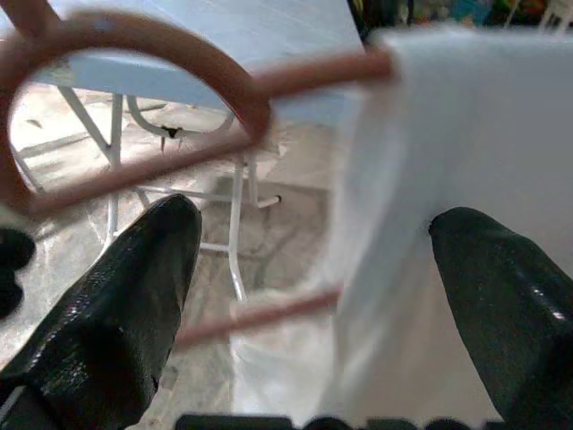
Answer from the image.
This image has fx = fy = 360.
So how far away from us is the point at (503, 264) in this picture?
approximately 72 mm
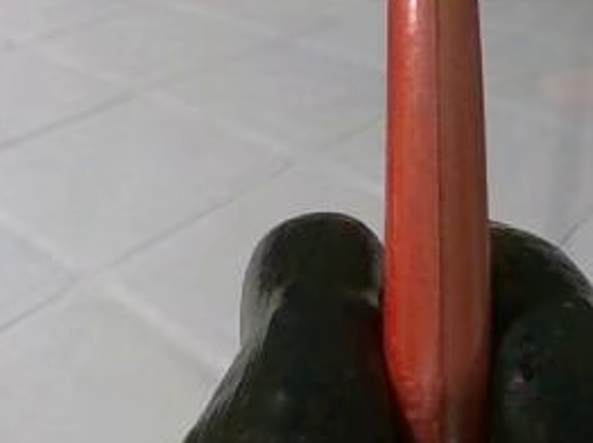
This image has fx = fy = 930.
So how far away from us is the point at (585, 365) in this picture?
approximately 64 mm
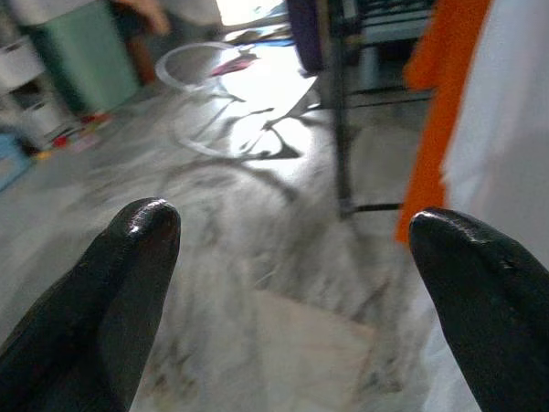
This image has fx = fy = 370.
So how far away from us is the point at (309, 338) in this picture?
approximately 914 mm
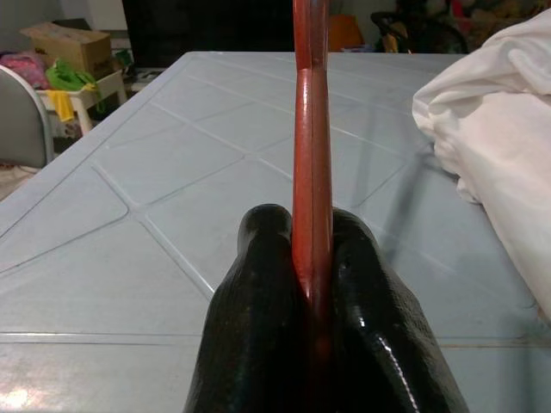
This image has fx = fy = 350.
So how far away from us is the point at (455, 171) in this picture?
approximately 279 mm
